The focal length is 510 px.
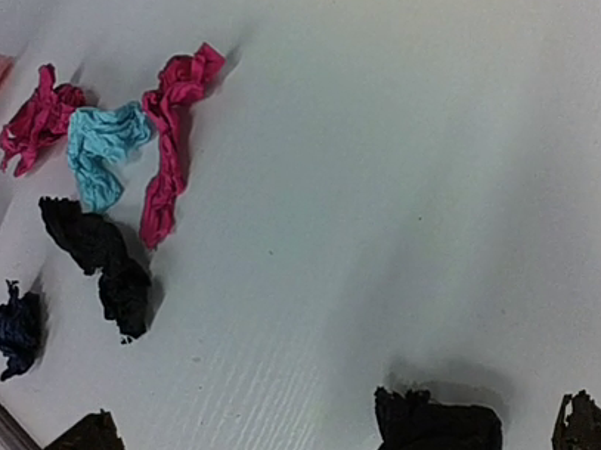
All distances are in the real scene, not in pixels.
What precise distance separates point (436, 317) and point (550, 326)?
50 millimetres

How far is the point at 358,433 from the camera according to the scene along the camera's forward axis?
0.211m

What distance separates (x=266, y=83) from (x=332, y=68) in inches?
1.52

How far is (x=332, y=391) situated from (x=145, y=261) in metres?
0.124

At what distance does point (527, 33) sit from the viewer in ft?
0.760

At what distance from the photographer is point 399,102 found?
0.806 ft

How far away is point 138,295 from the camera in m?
0.255

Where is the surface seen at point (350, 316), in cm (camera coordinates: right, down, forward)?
(2.2, 4.1, 22.6)

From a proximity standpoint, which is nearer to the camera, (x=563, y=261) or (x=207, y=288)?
(x=563, y=261)

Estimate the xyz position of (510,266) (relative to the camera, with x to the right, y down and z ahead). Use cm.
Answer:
(9.1, 1.9, 20.8)

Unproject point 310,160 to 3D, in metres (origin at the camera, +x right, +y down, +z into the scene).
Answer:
(0.005, -0.033, 0.253)

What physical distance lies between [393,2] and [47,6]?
30.7 cm

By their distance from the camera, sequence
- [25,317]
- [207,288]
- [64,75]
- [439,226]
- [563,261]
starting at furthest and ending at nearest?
[64,75]
[25,317]
[207,288]
[439,226]
[563,261]

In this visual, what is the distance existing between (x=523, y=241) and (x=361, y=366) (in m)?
0.091

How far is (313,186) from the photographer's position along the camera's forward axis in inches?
9.81

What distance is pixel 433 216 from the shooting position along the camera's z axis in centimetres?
22.5

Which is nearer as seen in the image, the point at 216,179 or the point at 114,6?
the point at 216,179

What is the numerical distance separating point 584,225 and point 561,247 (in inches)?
0.57

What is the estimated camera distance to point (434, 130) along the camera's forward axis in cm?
23.5

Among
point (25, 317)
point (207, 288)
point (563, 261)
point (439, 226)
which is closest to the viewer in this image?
point (563, 261)

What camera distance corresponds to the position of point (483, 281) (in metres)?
0.210

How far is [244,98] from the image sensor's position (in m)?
0.278
